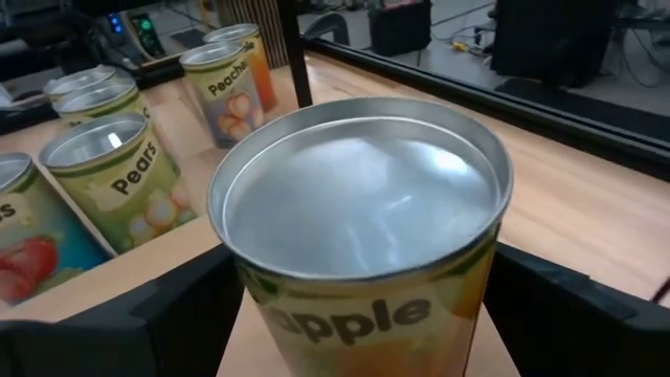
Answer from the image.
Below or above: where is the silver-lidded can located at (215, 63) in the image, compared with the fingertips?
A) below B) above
B
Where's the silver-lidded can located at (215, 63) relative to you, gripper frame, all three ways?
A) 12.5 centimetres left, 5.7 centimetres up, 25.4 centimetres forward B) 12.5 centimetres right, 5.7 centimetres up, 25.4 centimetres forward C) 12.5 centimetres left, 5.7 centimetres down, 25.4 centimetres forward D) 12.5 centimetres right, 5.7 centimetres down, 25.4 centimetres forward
A
